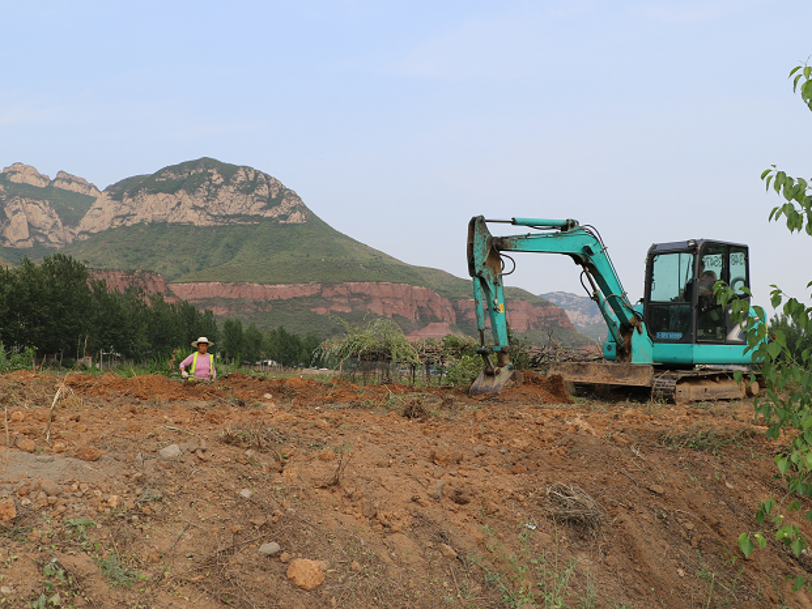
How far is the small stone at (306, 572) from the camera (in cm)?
339.8
